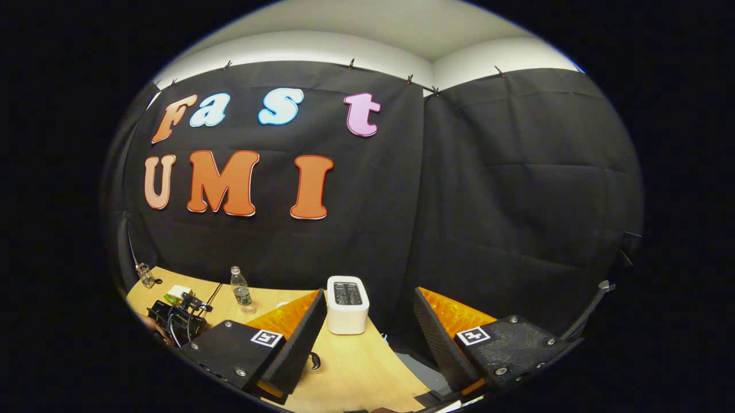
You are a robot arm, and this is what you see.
Going straight from the white toaster at x=347, y=312 to point x=421, y=152 covers 87 centimetres.
A straight line from point x=244, y=118 to point x=444, y=279 would be 118 centimetres long.
Seen from the camera, the white toaster at x=347, y=312 lies at a depth of 43 centimetres.
The picture puts point x=356, y=194 at a depth of 79 centimetres.
Looking through the camera, point x=244, y=118 is about 54 centimetres away.
A straight line from point x=356, y=194 to point x=259, y=250 would be 51 centimetres long.
